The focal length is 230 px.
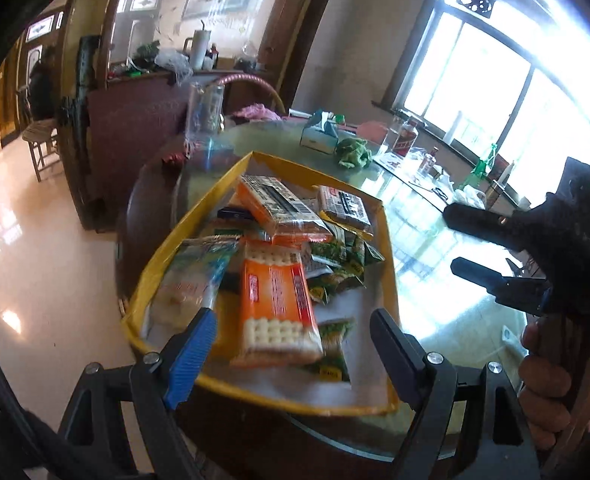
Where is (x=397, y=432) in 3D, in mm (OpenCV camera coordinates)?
(116, 213, 173)

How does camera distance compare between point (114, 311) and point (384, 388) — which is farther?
point (114, 311)

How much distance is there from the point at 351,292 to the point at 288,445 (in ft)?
0.58

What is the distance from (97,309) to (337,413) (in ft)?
3.74

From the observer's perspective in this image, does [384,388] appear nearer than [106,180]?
Yes

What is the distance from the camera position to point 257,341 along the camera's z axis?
0.14m

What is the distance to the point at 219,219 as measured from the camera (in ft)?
0.81

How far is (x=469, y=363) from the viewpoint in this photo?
25.8 centimetres

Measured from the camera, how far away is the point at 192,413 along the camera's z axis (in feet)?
0.49

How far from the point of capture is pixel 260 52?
52.03 inches

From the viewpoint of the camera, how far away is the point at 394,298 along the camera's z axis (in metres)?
0.22

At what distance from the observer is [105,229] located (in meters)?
1.02

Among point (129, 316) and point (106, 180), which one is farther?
point (106, 180)

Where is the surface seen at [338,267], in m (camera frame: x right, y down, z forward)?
(0.048, 0.030, 0.248)

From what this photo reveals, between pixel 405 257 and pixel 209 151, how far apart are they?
413mm

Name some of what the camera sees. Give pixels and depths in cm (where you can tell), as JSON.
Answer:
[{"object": "tissue box", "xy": [318, 131], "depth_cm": 50.1}, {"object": "clear jar", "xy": [204, 111]}, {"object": "green cloth", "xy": [352, 152], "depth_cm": 51.7}, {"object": "yellow-rimmed tray", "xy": [191, 220], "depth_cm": 21.5}, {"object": "orange cracker pack", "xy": [275, 306], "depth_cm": 16.6}]

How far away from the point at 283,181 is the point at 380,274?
7.93 inches

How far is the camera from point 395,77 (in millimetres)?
1293
